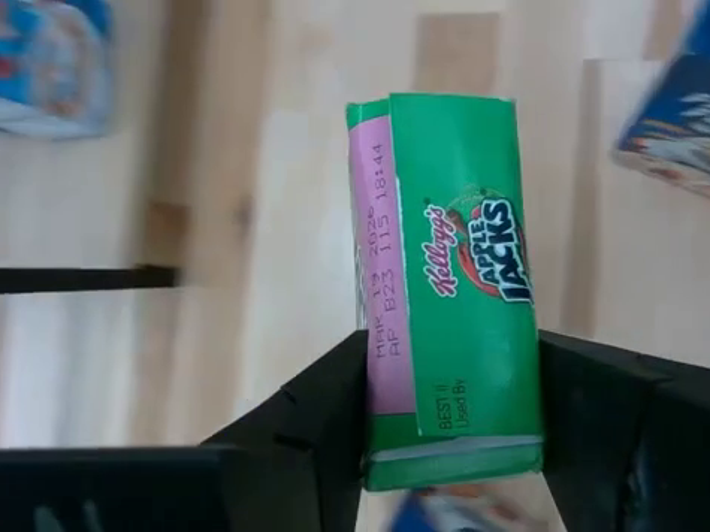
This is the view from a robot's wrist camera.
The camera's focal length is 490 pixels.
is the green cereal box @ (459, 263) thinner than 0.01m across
no
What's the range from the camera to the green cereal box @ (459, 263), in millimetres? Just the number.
87
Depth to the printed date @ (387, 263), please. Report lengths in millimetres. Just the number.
88
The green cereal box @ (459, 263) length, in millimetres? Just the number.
72
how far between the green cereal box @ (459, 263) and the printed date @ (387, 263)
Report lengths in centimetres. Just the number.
1.3
